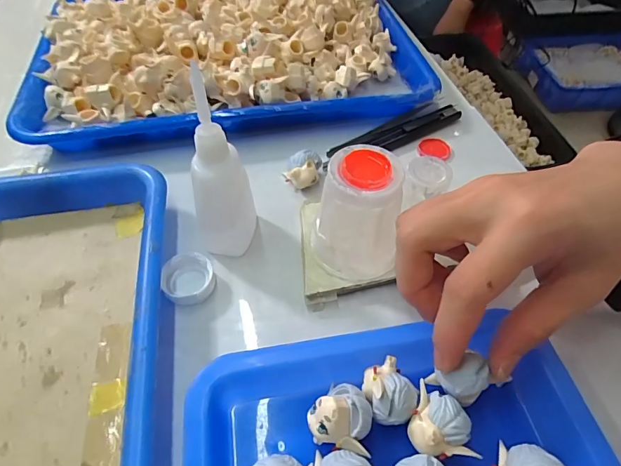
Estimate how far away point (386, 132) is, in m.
0.321
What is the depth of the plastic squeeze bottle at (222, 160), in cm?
21.8
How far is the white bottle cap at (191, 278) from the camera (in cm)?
23.8
